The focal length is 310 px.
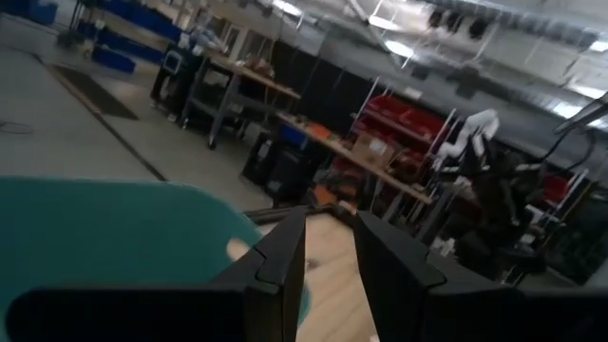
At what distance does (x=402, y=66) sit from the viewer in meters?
4.59

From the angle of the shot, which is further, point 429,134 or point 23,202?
point 429,134

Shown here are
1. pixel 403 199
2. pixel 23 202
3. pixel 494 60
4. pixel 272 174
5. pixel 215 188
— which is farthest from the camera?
pixel 494 60

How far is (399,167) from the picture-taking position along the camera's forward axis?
9.981ft

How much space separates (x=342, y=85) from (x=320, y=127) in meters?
1.48

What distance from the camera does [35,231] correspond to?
0.23 meters

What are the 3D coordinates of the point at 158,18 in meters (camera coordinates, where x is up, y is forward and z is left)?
(2.472, 4.844, 2.349)

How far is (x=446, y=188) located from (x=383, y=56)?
2882 millimetres

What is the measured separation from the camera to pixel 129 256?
11.46 inches

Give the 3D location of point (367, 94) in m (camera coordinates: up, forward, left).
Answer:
(1.200, 4.642, -0.924)

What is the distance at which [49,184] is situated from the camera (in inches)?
8.75

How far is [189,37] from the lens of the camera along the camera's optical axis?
151.41 inches

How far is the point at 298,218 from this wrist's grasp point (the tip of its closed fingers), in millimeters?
19

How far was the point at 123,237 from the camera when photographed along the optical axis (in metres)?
0.28

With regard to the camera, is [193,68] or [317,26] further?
[317,26]

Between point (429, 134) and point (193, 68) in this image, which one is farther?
point (429, 134)

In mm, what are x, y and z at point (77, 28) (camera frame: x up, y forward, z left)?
(2144, 4496, 3378)

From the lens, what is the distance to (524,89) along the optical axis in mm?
3967

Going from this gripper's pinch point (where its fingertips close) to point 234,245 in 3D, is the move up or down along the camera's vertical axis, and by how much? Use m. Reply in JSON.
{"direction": "down", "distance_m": 0.055}

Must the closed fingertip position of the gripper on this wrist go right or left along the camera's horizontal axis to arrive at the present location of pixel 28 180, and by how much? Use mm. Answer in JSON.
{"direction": "left", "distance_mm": 204}

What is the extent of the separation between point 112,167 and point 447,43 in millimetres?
4126

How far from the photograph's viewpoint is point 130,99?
12.924 feet

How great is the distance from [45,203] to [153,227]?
9.0cm

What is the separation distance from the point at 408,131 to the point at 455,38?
1.33 m

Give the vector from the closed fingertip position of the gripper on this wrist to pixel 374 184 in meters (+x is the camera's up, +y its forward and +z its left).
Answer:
(-0.093, 3.087, -0.704)

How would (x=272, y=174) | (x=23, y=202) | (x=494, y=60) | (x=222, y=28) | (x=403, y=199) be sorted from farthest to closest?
1. (x=222, y=28)
2. (x=494, y=60)
3. (x=272, y=174)
4. (x=403, y=199)
5. (x=23, y=202)

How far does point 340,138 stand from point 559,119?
3.02m
